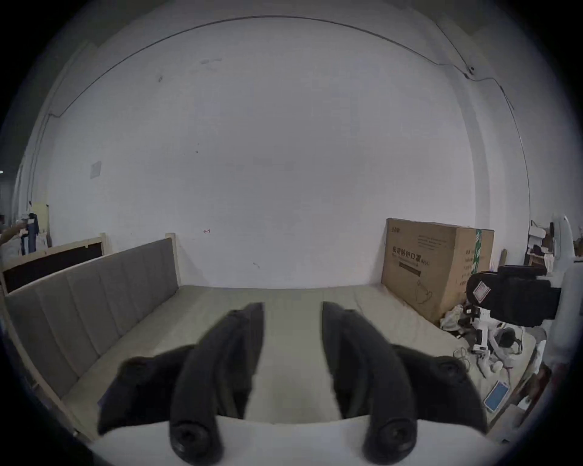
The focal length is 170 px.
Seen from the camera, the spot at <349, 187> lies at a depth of 108 cm.
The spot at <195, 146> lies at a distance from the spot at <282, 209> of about 76 cm.
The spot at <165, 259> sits 90 cm from the camera.
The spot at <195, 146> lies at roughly 96 cm from the camera.
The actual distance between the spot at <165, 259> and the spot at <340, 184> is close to 124 cm.
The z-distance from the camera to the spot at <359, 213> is 111 cm.
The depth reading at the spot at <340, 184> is 108 cm.
